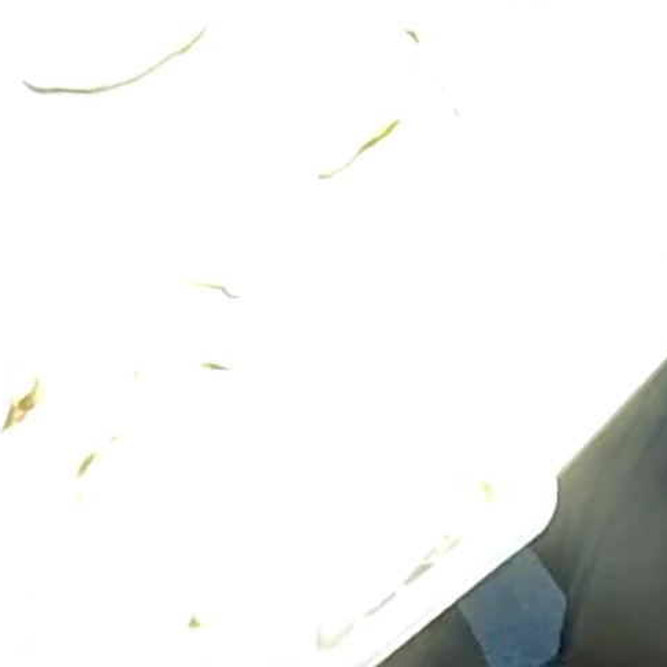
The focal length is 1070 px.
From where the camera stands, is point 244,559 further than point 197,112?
No

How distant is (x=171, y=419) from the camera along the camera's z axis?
301mm

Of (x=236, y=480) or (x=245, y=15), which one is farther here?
(x=245, y=15)

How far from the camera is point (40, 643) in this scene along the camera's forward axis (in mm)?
279

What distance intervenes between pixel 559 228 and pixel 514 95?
44 mm

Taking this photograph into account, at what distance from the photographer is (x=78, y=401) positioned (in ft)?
0.988

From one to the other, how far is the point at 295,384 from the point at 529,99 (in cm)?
11.6

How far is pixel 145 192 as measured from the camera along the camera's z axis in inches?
12.82

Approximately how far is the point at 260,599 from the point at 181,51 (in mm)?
166

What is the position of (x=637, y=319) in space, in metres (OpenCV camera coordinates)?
(0.093, -0.004, 0.320)

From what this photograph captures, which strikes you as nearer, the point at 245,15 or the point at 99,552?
the point at 99,552

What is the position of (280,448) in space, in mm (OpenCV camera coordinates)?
(-14, 32, 302)

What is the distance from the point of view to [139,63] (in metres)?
0.341

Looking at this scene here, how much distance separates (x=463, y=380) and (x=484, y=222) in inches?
1.99

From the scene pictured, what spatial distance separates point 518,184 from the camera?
0.330 m

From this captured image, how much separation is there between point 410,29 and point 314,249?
0.075 metres

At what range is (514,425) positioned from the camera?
0.307 m

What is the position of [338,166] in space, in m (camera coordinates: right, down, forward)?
(0.003, -0.049, 0.327)

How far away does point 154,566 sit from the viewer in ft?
0.951

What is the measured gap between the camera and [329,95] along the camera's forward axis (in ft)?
1.088

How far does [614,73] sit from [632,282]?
0.222 feet
